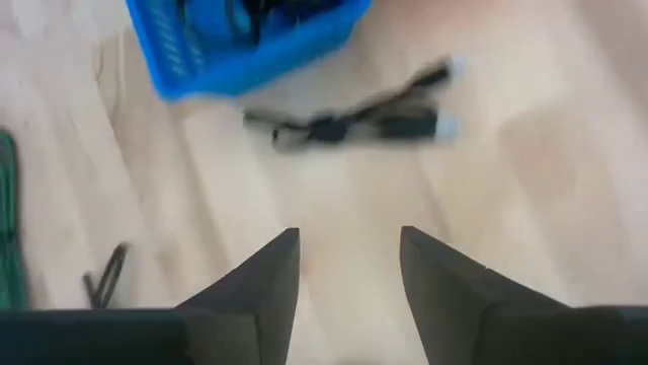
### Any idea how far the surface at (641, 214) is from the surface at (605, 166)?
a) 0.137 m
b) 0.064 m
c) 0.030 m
c) 0.030 m

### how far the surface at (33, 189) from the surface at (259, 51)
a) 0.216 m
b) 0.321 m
a) 0.216 m

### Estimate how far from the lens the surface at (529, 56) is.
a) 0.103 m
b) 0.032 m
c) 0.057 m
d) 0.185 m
d) 0.185 m

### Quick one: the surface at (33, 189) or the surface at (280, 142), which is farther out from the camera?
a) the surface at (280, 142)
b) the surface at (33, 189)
b) the surface at (33, 189)

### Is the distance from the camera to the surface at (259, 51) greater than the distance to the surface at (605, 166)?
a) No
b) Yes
a) No

